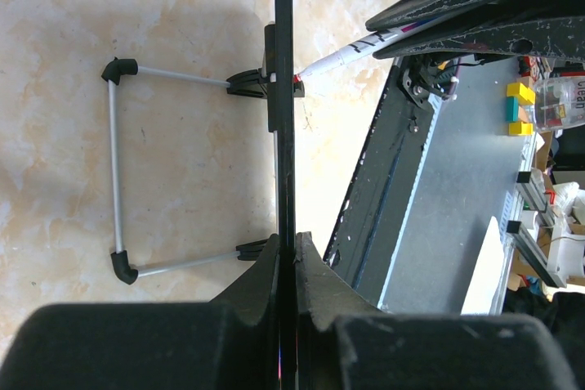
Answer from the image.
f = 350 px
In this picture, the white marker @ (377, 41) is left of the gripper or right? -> right
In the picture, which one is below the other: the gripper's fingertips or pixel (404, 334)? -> pixel (404, 334)
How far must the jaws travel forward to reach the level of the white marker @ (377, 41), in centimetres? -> 11.9
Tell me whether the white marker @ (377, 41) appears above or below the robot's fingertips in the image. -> above
